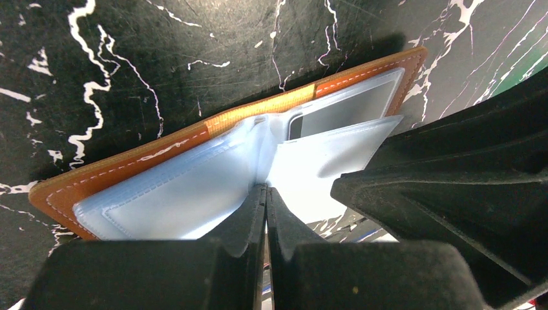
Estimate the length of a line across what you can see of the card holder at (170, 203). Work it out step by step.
Real size: about 13.0 cm
Edges: (91, 232), (389, 132)
Size in pixels = sqrt((389 - 91)^2 + (232 - 132)^2) = 314 px
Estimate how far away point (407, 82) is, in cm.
13.2
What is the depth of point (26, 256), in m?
0.11
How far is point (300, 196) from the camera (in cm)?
16.1
